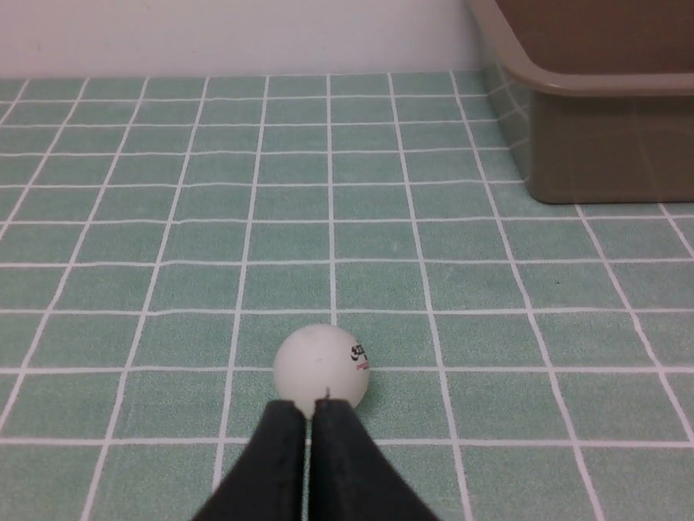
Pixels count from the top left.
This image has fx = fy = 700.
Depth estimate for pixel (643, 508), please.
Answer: ~25.6 centimetres
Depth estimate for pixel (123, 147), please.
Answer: ~45.1 centimetres
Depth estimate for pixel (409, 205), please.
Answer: ~40.4 centimetres
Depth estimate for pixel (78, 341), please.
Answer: ~31.2 centimetres
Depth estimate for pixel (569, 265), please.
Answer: ~36.3 centimetres
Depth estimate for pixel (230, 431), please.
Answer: ~27.6 centimetres
